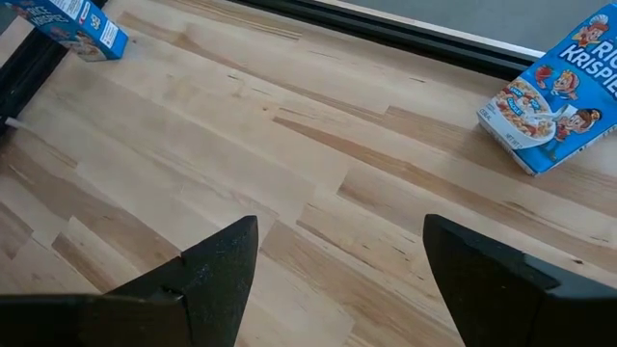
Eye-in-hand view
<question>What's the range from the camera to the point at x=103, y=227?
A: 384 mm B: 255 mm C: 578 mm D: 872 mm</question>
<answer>A</answer>
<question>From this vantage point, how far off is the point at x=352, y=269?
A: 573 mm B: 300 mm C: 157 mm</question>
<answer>B</answer>
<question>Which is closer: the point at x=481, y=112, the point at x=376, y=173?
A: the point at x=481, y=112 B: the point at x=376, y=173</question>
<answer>A</answer>
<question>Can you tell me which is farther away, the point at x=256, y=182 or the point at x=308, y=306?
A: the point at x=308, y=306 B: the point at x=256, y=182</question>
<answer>B</answer>
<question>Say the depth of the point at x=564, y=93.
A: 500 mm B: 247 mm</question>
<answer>B</answer>
